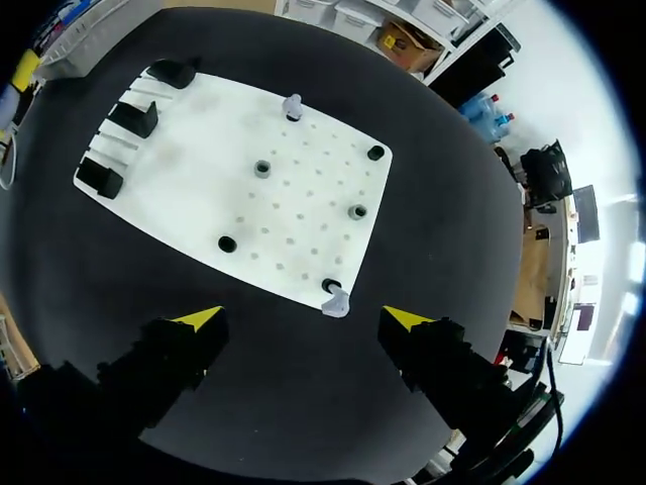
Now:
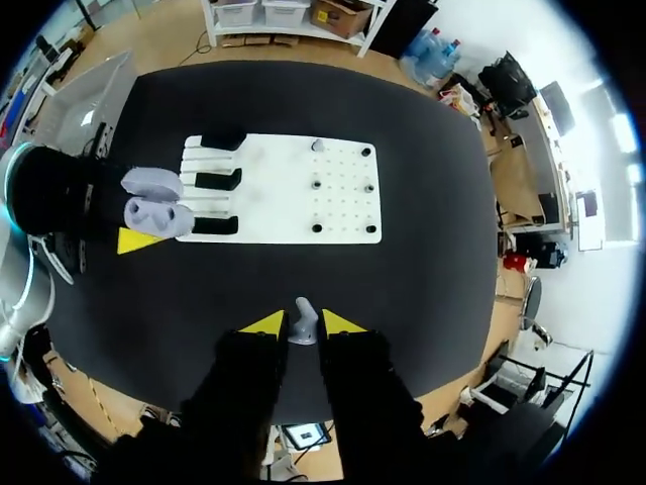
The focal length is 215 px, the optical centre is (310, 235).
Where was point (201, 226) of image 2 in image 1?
[85, 171]
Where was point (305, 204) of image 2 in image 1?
[231, 196]
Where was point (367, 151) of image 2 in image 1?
[379, 152]
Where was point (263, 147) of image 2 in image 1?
[220, 95]
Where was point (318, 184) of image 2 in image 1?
[266, 169]
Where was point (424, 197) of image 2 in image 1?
[441, 262]
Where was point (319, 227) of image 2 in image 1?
[232, 244]
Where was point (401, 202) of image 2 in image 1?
[403, 257]
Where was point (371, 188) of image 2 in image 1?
[362, 213]
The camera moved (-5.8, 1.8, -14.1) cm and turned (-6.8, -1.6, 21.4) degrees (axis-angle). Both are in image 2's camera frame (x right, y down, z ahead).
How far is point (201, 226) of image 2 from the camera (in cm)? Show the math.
Same point in image 1: (85, 171)
Lens distortion: too large to triangulate
Depth ~ 23.9 cm
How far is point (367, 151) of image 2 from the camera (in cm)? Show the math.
Same point in image 1: (379, 152)
Lens distortion: too large to triangulate
Depth ~ 30.1 cm
